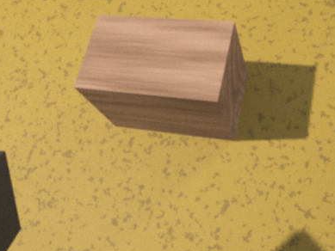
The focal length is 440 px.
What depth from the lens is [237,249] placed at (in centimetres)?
17.8

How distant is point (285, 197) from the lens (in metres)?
0.180

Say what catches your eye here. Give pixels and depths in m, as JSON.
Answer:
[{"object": "block", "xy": [165, 75], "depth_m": 0.169}]

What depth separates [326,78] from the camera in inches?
7.65

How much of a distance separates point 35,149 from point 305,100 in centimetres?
13.4

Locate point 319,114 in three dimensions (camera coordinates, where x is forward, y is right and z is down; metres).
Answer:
(0.189, 0.067, -0.005)

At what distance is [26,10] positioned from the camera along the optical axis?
26.4 centimetres

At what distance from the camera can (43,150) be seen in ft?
0.733

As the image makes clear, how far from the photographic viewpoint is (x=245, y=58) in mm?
210

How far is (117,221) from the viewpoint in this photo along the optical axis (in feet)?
0.650

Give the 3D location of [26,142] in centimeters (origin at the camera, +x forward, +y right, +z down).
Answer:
(22.8, -7.1, 0.8)

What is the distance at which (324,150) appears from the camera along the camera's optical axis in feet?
0.599
